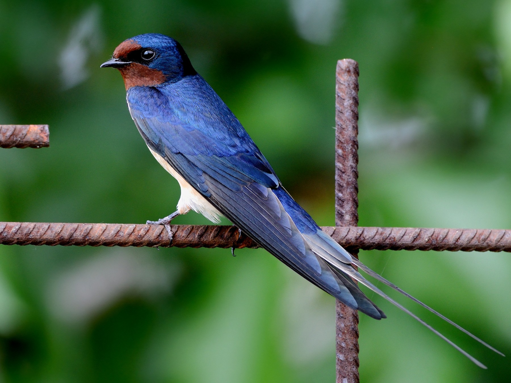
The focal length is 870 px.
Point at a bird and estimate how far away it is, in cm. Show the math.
Position in the image: (235, 174)
Edges: (113, 54), (484, 367)
Apparent size = sqrt((484 - 113)^2 + (367 - 54)^2) = 485 px
Real size: about 17.5 cm
Distance from the camera = focal length * real size / apparent size = 870 * 17.5 / 485 = 31.4 cm
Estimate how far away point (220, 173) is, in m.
0.306
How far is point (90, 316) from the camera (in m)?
0.327
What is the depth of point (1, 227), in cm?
23.1
